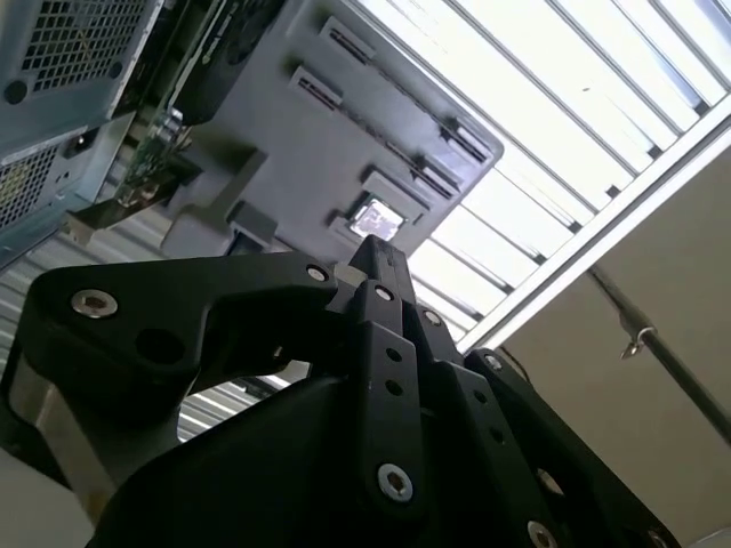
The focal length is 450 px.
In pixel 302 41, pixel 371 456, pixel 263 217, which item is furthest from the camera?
pixel 263 217

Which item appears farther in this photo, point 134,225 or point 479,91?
point 134,225

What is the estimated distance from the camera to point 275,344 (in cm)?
10.6

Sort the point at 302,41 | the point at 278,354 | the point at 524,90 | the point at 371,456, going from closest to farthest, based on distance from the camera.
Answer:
1. the point at 371,456
2. the point at 278,354
3. the point at 302,41
4. the point at 524,90

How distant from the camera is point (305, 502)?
0.06m

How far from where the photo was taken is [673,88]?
0.33m

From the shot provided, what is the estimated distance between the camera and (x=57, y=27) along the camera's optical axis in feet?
0.60

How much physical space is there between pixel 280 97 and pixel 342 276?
238 mm

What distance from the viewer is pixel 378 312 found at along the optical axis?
11.2 centimetres

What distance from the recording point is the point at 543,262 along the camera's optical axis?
0.40 meters

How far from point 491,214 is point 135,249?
31.2cm

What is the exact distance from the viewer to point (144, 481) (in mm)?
54

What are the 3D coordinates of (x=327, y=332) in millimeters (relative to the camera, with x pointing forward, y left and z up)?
(112, 9, -15)

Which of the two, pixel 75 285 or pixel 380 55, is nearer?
pixel 75 285

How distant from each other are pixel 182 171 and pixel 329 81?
0.13 m

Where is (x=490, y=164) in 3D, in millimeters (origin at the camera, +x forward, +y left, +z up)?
(347, -97, 83)

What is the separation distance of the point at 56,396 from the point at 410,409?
0.06 m

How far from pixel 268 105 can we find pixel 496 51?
16.5cm

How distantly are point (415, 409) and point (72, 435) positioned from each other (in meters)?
0.05

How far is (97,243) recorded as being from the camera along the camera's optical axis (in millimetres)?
396

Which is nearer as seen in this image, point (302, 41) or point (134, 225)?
point (302, 41)

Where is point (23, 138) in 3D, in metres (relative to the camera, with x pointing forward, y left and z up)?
(0.209, 0.160, 0.063)

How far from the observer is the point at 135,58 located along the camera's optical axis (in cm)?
26.5
